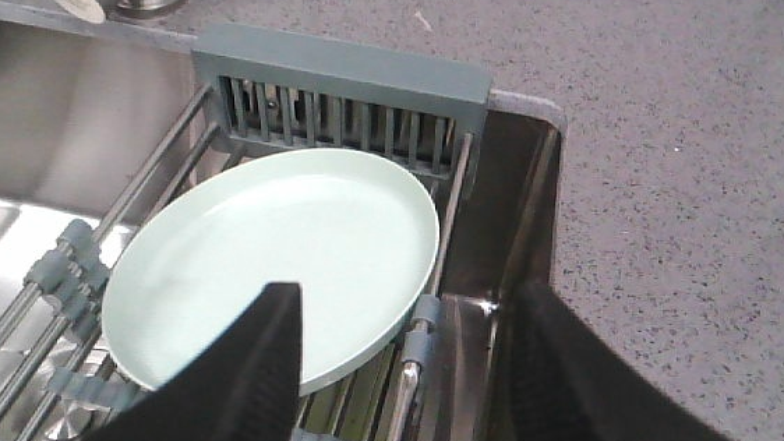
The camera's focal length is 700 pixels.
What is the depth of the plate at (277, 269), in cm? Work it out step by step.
True size ≈ 17.0 cm
Edges: (116, 264), (427, 275)
Apparent size = √((427 − 116)² + (275 − 264)²) = 311 px
Depth = focal length × true size / apparent size = 700 × 17.0 / 311 = 38.3 cm
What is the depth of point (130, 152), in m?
0.531
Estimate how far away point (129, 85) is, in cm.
49.4
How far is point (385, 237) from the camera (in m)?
0.392
